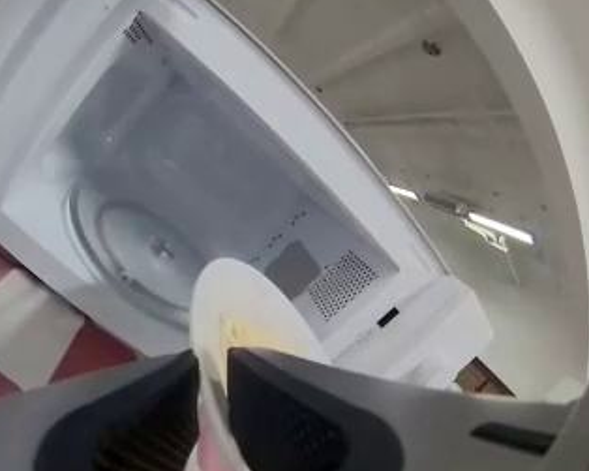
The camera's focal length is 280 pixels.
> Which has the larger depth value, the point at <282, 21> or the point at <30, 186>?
The point at <282, 21> is deeper.
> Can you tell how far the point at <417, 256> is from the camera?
About 0.25 meters.
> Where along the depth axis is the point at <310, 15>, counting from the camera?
Around 2.84 meters.
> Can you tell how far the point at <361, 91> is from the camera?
Roughly 3.58 meters.
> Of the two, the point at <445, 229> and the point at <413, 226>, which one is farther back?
The point at <445, 229> sits farther back.
